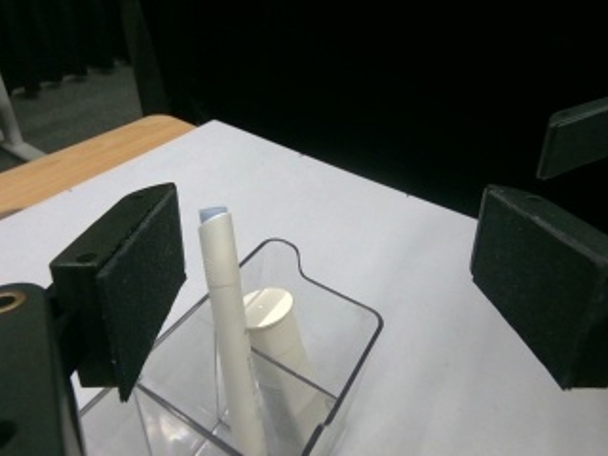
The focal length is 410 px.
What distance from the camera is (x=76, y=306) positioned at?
0.228 feet

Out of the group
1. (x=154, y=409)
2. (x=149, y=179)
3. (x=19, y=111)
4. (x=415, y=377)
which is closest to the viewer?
(x=154, y=409)

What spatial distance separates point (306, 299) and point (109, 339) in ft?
0.43

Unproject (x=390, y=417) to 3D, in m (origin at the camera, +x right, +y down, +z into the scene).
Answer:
(0.049, 0.107, 0.233)

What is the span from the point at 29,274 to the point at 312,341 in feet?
0.70

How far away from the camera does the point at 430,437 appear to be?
0.23m

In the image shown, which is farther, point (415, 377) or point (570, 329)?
point (415, 377)

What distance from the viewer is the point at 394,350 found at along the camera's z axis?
27.0cm

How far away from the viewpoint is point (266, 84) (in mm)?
1048

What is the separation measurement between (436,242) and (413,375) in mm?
140

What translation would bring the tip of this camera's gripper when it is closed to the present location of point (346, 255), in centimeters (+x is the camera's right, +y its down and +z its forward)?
(2.6, 2.0, 22.6)

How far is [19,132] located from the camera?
61.04 inches

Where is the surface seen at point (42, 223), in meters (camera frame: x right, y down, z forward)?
(-0.212, -0.004, 0.330)

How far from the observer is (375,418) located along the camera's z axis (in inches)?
9.13

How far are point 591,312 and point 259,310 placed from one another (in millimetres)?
125

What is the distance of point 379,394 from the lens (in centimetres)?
24.4

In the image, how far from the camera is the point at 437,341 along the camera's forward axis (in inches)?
10.97

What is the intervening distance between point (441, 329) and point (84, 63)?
254.5 centimetres

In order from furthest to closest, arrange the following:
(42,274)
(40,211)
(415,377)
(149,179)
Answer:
(149,179) → (40,211) → (42,274) → (415,377)

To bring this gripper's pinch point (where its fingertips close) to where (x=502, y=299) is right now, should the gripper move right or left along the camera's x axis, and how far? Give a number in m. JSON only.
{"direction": "right", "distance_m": 0.038}

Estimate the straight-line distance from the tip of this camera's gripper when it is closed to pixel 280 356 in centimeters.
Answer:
8.3

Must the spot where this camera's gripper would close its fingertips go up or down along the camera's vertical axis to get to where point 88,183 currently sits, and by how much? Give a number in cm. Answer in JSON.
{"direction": "up", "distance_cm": 4.4}

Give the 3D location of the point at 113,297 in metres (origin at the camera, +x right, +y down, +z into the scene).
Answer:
(-0.033, 0.012, 0.071)

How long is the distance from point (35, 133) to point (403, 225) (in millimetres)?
1846

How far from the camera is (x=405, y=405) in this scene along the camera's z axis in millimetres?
240

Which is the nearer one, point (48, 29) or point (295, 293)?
point (295, 293)

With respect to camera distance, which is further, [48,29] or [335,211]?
[48,29]
